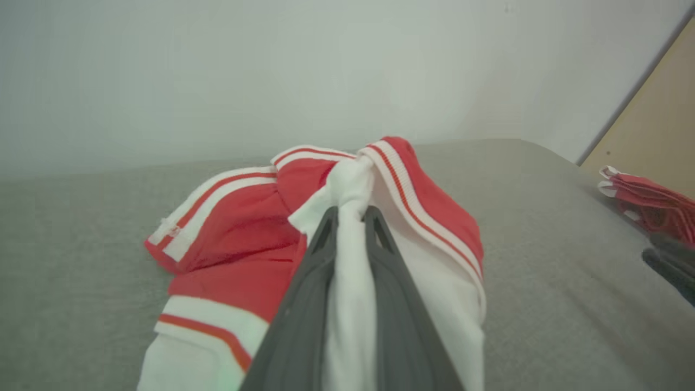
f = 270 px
Q1. Is the surface at [143, 338] more remote from the camera than the surface at [511, 45]? (yes/no)
A1. no

Q2. depth of the surface at [393, 58] relative to the surface at [449, 163], how much more
Answer in centimeters.
A2. about 8.4 cm

Q3. Who's closer to the camera, the surface at [610, 262] or the surface at [561, 19]?
A3. the surface at [610, 262]

Q4. Tell me how far it is between the surface at [143, 338] and the surface at [487, 198]. Answer in centimeters.
A4. about 33.3 cm

Q5. How long would a straight line from the surface at [610, 262] to the surface at [393, 58] be, in centimeters?
A5. about 42.5 cm

Q6. Tell me how far it is between the surface at [511, 45] and the surface at [561, 19]. Answer in centimeters.
A6. about 14.7 cm

Q7. 60 cm: is the surface at [487, 198] farther than that from the camera? (yes/no)
A7. no

